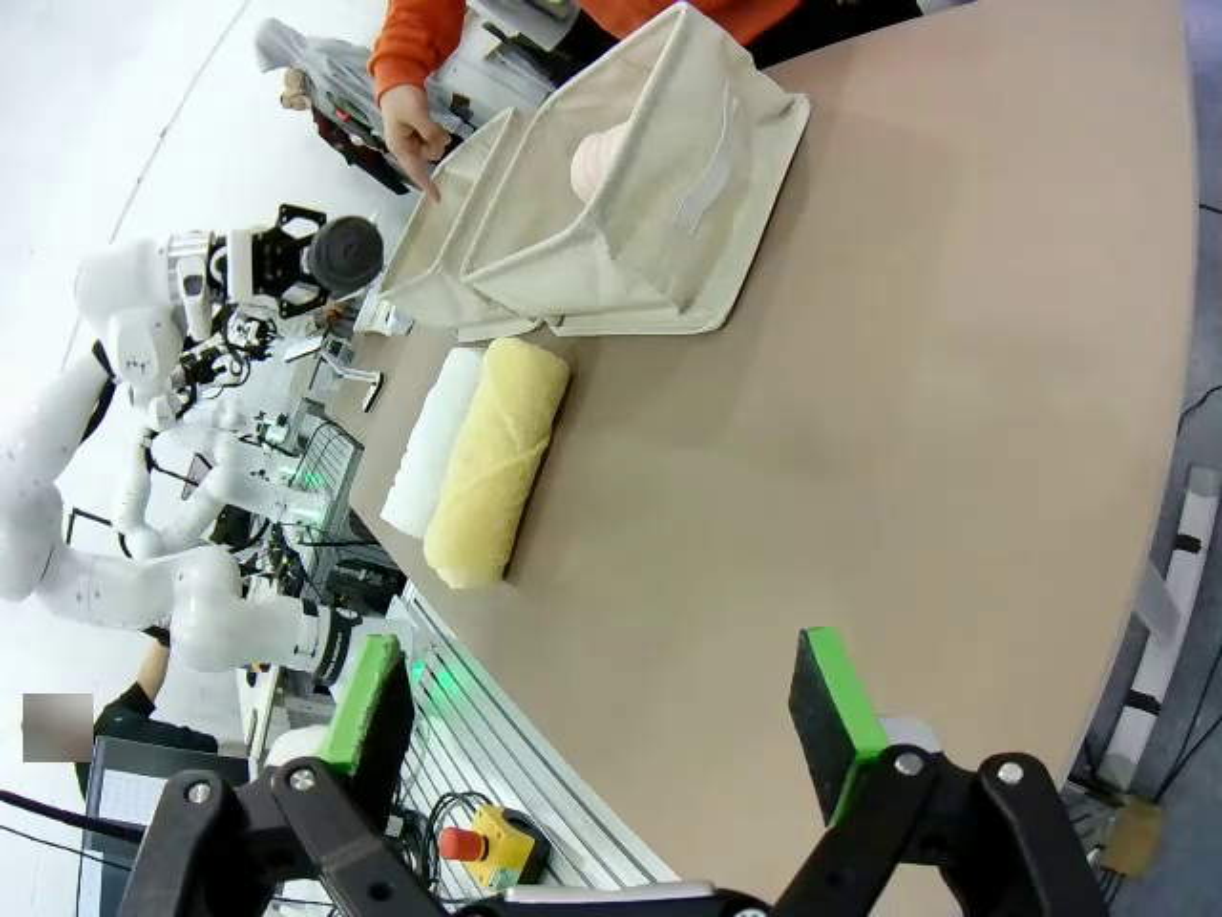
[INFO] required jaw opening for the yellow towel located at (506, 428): 7.5 centimeters.
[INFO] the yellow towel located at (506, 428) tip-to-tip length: 22.1 centimeters.
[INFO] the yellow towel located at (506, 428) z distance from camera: 59.1 centimeters.
